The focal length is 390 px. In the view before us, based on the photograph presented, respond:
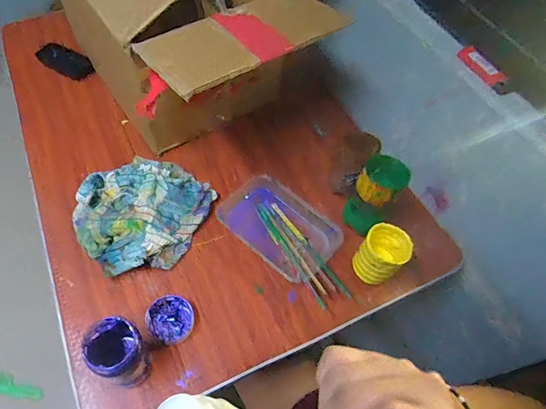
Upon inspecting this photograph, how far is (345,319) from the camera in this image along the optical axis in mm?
505

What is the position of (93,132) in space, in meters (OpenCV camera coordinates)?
(-0.306, -0.122, 0.638)

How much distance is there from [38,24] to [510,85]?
0.86 metres

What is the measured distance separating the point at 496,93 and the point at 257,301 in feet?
1.24

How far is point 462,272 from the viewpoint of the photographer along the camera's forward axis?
590 mm

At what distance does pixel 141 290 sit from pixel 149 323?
0.164ft

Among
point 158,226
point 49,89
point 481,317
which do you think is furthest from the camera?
point 49,89

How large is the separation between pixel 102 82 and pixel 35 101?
120mm

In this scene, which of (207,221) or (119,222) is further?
(207,221)

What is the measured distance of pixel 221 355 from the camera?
1.550 feet

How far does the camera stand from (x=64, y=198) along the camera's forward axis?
571mm

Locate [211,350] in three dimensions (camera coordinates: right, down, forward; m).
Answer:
(-0.076, 0.180, 0.474)

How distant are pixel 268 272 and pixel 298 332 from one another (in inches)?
3.46

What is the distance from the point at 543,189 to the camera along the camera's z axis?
18.03 inches

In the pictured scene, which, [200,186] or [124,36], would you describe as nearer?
[124,36]

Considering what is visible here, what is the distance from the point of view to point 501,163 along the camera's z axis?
0.49 metres

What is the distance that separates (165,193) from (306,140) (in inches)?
9.82

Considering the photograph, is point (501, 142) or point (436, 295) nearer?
point (501, 142)

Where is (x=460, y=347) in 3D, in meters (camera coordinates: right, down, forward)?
(0.291, 0.225, 0.636)

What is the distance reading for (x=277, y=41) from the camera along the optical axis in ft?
1.58

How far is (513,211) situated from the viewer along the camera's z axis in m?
0.51

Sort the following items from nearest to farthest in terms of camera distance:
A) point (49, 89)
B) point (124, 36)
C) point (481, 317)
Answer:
point (124, 36) → point (481, 317) → point (49, 89)

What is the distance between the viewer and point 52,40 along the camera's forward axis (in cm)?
76.8
